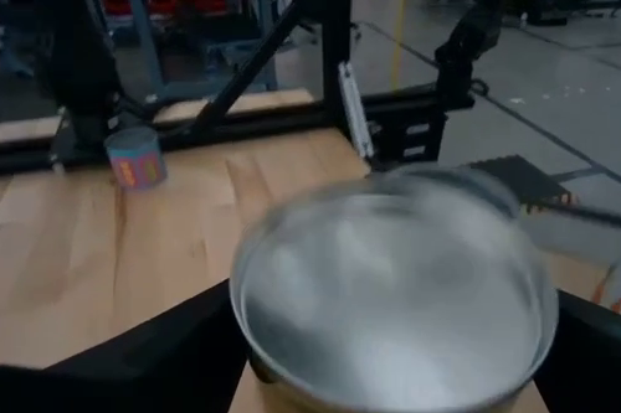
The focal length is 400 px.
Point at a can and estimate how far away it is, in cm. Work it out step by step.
Position in the image: (394, 298)
Edges: (234, 309), (557, 309)
Size in the image = 557 − 234 = 323 px
Actual size ≈ 7.0 cm
Depth = focal length × actual size ÷ size in the image = 400 × 7.0 ÷ 323 = 8.7 cm
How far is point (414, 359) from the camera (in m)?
0.081
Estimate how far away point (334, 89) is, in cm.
65.6
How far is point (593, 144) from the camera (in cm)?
252.9
